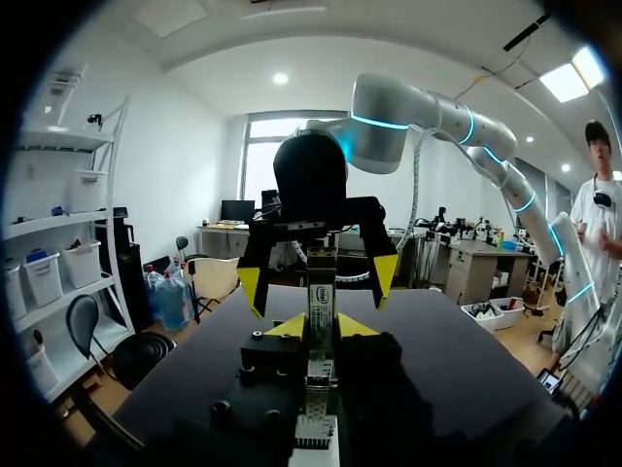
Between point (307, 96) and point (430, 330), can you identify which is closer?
point (430, 330)

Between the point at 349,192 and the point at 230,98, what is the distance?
2.282 meters

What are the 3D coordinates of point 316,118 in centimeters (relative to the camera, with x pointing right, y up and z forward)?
(-6.5, 189.7, 285.1)

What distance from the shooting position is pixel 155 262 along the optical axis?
1.668 m

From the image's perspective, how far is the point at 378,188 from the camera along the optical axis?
2.882 m

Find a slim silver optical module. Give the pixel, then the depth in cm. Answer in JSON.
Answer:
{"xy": [321, 297], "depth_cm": 10.9}

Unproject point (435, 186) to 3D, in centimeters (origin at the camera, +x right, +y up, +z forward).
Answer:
(176.3, 78.8, 270.1)

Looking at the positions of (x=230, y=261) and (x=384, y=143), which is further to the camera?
(x=230, y=261)

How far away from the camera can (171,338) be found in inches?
46.56

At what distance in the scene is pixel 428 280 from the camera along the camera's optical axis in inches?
90.63

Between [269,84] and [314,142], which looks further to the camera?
[269,84]

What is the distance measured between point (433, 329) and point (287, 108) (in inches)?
131.13

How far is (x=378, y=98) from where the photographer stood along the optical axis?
0.224 metres

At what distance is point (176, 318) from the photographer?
1.323m

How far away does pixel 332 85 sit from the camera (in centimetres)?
201.9

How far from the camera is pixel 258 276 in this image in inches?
6.01

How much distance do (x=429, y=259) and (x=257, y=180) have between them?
2.829 meters

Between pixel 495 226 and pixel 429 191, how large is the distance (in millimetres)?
1208
